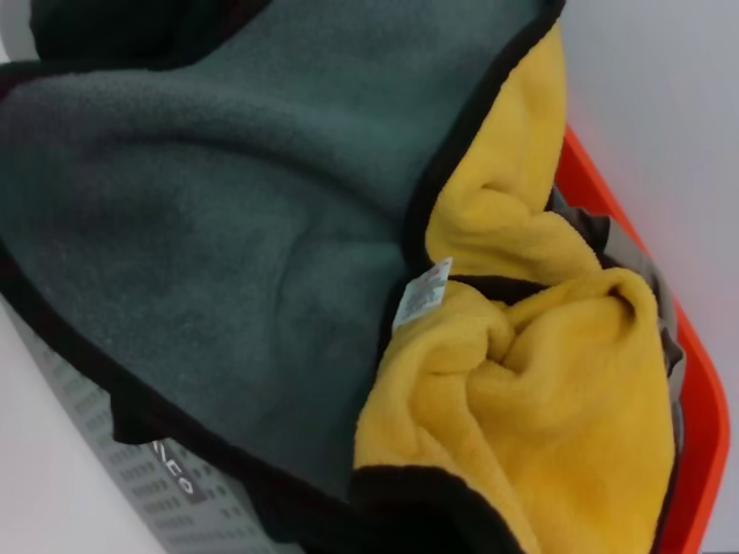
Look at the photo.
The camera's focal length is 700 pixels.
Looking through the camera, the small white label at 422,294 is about 10.8 inches away.
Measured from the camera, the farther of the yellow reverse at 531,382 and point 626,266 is point 626,266.
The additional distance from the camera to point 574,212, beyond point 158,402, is 7.0 inches.
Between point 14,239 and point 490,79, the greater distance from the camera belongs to point 490,79.
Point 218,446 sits 9.3 inches from the camera.
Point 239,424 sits 9.5 inches from the camera.
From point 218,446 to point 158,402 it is 1.0 inches.
